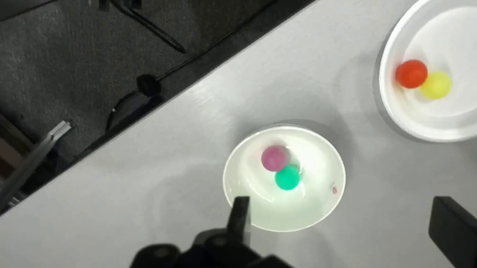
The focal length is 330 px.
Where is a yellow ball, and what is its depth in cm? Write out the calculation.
Position in the image: (435, 86)
Endpoints: (435, 71), (435, 99)
Span in the image = 99 - 71 = 28 px
True span: about 3.9 cm
Distance = focal length * true span / span in the image = 330 * 3.9 / 28 = 46.0 cm
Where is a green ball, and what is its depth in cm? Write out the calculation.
Position in the image: (287, 177)
Endpoints: (278, 186), (298, 170)
Span in the image = sqrt((298 - 278)^2 + (186 - 170)^2) = 26 px
True span: about 4.1 cm
Distance = focal length * true span / span in the image = 330 * 4.1 / 26 = 52.0 cm
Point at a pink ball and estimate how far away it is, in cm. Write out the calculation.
Position in the image: (274, 158)
Endpoints: (261, 158), (288, 158)
Span in the image = 288 - 261 = 27 px
True span: about 4.3 cm
Distance = focal length * true span / span in the image = 330 * 4.3 / 27 = 52.6 cm
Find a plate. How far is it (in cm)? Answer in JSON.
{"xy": [464, 130], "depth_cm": 51.1}
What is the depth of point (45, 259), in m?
0.654
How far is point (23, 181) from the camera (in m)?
1.122
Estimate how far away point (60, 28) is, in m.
1.226
